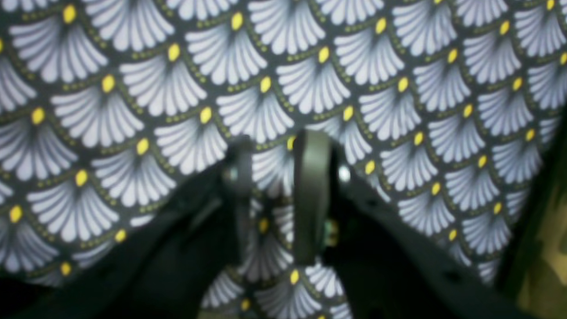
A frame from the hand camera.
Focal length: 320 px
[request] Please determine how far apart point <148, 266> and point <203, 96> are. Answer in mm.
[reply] 86 mm
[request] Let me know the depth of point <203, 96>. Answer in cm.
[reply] 13 cm
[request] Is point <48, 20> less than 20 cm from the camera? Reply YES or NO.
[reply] YES
